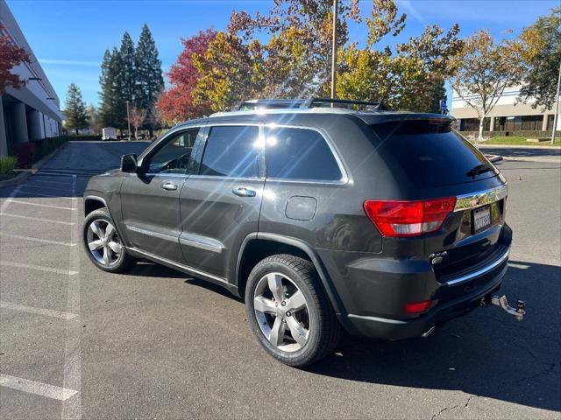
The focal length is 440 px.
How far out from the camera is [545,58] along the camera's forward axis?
140ft

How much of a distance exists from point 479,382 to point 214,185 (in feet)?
8.25

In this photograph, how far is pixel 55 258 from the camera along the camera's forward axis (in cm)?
593

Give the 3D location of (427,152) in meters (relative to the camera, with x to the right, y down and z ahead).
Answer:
(1.02, -0.40, 3.04)

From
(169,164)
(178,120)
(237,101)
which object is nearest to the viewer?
(169,164)

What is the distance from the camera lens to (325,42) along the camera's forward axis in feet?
71.6

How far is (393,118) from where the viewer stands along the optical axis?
3082 millimetres

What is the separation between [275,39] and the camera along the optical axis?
22.0m

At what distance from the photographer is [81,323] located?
12.9ft

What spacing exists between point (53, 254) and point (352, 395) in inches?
195

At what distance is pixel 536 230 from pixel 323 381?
5973 mm

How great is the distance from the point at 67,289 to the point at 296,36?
64.8ft

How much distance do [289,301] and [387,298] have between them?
2.53ft

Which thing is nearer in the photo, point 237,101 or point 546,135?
point 237,101

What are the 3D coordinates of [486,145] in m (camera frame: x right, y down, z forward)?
(21.04, -6.57, 44.56)

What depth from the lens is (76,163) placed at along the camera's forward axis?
25312mm

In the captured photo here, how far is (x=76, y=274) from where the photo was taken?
17.3ft

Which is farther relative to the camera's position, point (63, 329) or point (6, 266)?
point (6, 266)

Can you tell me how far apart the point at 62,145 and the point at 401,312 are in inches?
1947

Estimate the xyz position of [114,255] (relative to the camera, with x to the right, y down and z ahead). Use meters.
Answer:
(-2.02, 0.55, 5.31)

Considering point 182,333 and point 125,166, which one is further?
point 125,166

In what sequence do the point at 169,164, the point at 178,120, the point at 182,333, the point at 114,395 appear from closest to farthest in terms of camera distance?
the point at 114,395 → the point at 182,333 → the point at 169,164 → the point at 178,120

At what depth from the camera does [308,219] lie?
2.98m
